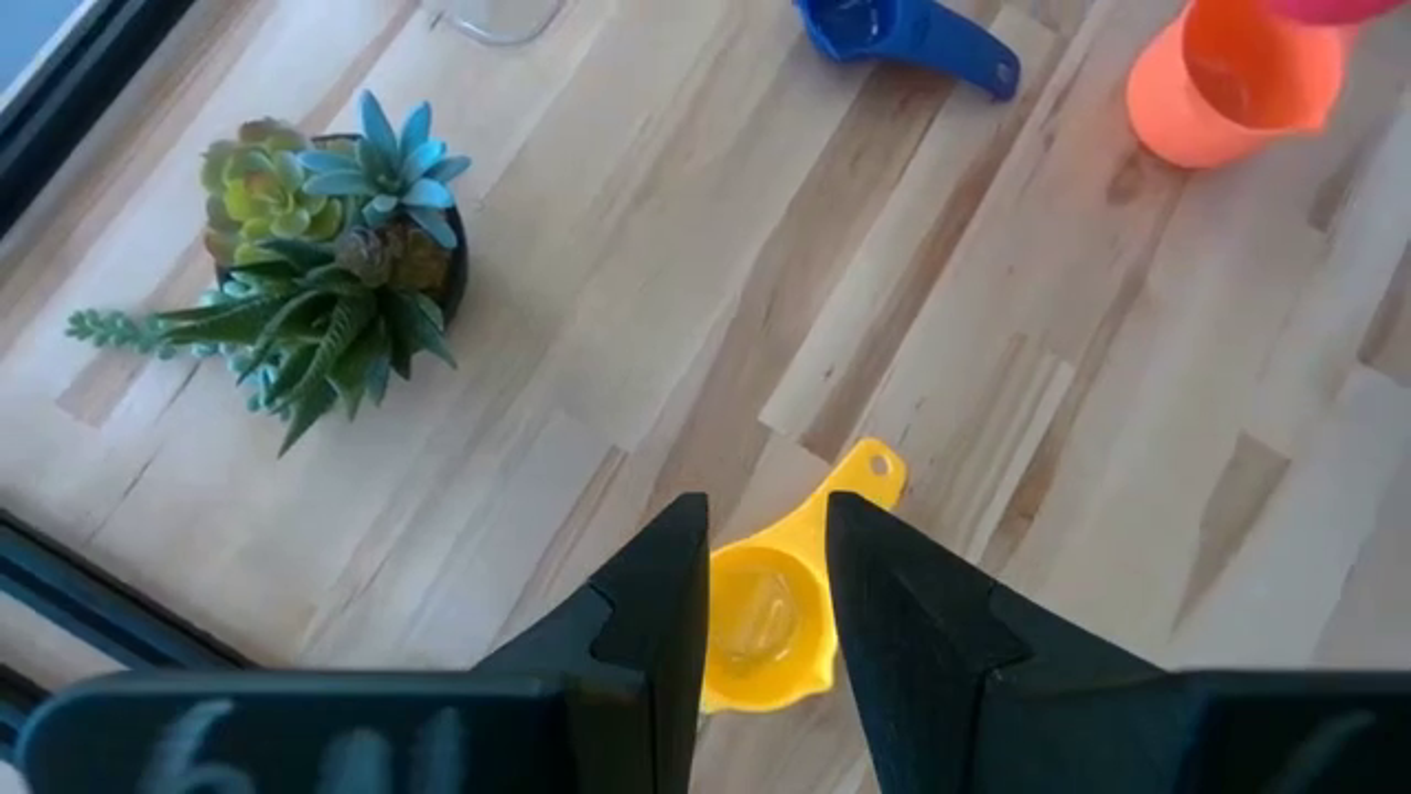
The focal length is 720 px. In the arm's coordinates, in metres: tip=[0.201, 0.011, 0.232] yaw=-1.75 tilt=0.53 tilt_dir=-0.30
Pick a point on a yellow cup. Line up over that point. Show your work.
Yellow cup: at (772, 649)
Where the gripper would land: (697, 530)
Offset right in the image ~ 0.034 m
Offset up in the image ~ -0.054 m
Image right, in the arm's axes = (cos(yaw), sin(yaw)) = (cos(-1.75), sin(-1.75)) = (-0.178, -0.984)
Image up, in the arm's axes = (-sin(yaw), cos(yaw)) = (0.984, -0.178)
Move = offset right * image right + offset up * image up = 0.034 * (-0.178, -0.984) + (-0.054) * (0.984, -0.178) = (-0.059, -0.024) m
New position = tip + move = (0.201, 0.011) + (-0.059, -0.024) = (0.142, -0.013) m
Length of the move = sqrt((-0.059)**2 + (-0.024)**2) = 0.064 m
Lined up to begin with (within 0.02 m)? 0.064 >= 0.02, so no
